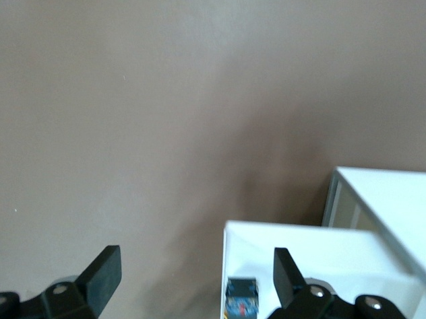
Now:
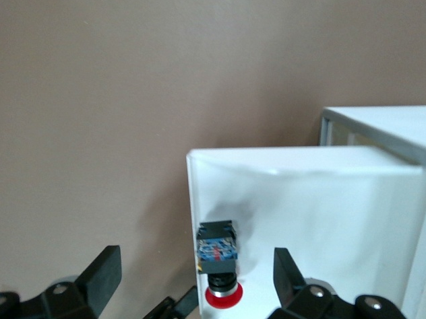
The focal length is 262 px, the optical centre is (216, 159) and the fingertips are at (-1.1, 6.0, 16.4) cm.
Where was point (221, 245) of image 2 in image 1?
[247, 303]
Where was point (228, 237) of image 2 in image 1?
[252, 297]
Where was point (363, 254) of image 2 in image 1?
out of view
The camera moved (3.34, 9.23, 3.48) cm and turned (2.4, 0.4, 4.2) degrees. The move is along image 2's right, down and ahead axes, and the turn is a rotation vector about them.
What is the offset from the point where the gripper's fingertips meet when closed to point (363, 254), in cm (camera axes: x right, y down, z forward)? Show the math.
Same point in image 1: out of view, so can't triangulate
Estimated depth ≈ 21.3 cm
Right of the camera ≈ 12.1 cm
Down from the camera ≈ 7.9 cm
From the fingertips = (right, down, depth) - fingertips = (12.1, 7.9, 21.3) - (-1.1, 6.0, 16.4) = (13.2, 1.9, 4.9) cm
Between the fingers? no
